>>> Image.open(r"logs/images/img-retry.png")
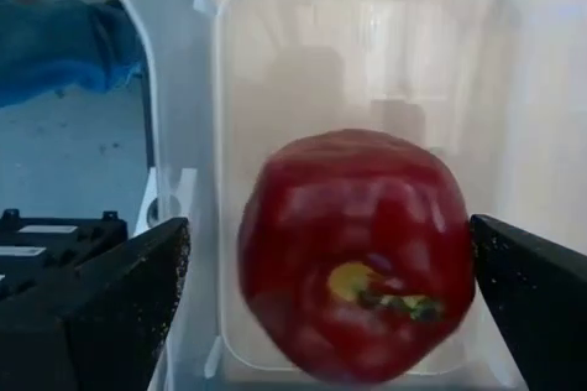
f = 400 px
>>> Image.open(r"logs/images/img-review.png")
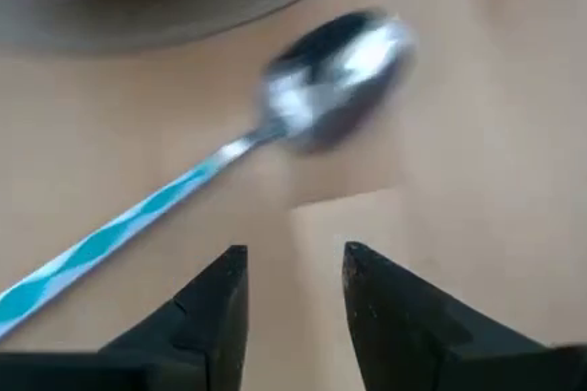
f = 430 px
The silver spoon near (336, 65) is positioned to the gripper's right.
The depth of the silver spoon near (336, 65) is 161 millimeters.
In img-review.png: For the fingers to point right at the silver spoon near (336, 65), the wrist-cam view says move up.
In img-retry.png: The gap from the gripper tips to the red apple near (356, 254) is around 11 millimeters.
